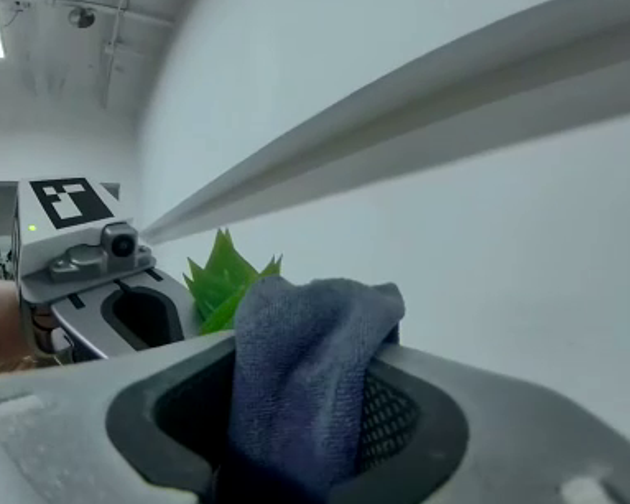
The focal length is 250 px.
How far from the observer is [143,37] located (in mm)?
1379

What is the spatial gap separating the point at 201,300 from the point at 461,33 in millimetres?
487

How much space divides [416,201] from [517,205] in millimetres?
207

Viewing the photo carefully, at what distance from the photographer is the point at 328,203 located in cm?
71.3

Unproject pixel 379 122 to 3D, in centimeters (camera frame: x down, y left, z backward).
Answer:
(-31.6, -16.5, -55.9)

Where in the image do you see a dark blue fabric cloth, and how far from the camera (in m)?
(306, 338), 0.088 m

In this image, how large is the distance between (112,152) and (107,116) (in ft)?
1.671

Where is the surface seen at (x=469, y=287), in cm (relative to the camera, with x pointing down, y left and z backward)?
(8.1, -32.0, -48.3)

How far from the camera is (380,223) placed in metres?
0.606

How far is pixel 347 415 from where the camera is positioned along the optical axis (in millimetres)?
86

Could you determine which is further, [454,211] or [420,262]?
[420,262]

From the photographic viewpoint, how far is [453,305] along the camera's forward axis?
512mm

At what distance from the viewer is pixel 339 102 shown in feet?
1.486

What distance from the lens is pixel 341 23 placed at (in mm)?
402

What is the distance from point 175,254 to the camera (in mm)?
1851

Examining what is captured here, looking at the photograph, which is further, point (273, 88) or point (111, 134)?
point (111, 134)

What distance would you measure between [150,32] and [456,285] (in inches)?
106.19
